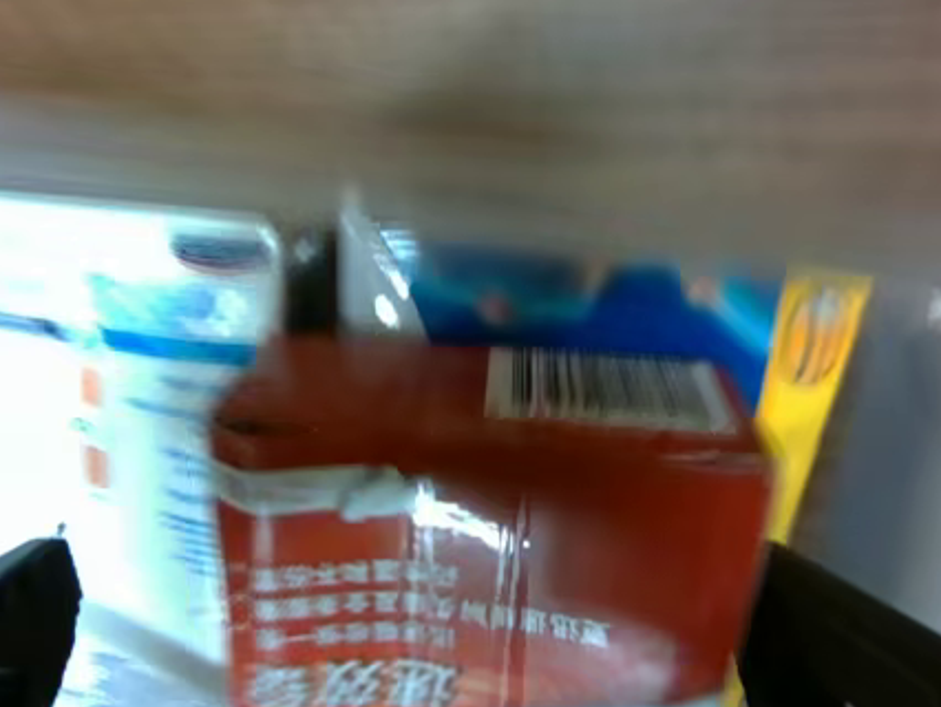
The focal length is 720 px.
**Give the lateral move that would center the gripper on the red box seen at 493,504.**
Right: 1.3 centimetres.

